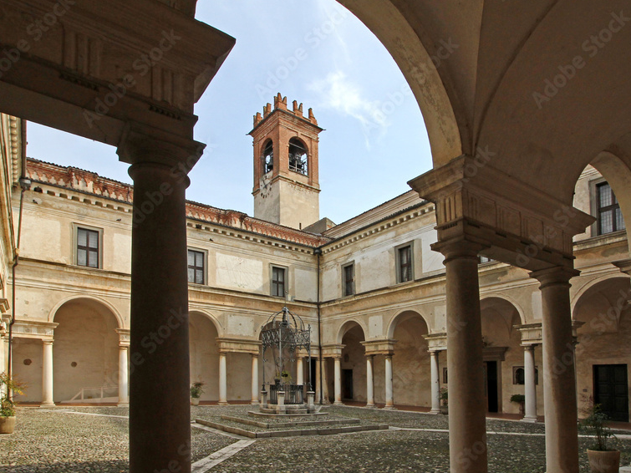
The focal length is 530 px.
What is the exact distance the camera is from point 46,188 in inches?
814

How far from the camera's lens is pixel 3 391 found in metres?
16.2

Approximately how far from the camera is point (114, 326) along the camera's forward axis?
23.7 metres

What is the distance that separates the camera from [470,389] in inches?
197

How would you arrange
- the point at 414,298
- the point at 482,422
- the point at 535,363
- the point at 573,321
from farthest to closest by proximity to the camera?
1. the point at 414,298
2. the point at 535,363
3. the point at 573,321
4. the point at 482,422

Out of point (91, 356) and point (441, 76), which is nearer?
point (441, 76)

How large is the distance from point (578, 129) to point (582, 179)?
12084mm

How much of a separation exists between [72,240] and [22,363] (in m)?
5.51

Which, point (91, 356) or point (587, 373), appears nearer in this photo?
point (587, 373)

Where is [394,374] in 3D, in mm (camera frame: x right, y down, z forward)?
(3988, 7002, 26436)

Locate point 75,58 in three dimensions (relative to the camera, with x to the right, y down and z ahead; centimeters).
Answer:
(-135, -101, 315)

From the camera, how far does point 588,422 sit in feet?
23.4

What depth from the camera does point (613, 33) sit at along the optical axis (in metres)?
5.32

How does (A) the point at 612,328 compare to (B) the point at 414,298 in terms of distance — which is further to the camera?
(B) the point at 414,298

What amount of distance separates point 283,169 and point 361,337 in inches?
499

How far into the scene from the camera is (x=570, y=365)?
5996mm

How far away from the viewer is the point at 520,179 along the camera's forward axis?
6011mm

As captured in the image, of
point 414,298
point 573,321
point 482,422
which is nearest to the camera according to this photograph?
point 482,422

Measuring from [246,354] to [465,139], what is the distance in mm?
24211

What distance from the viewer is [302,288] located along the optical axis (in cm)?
2794

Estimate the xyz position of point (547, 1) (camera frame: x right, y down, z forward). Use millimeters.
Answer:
(2239, -2271, 5061)

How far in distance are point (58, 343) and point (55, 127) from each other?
22.3m

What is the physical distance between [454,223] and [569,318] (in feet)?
7.25
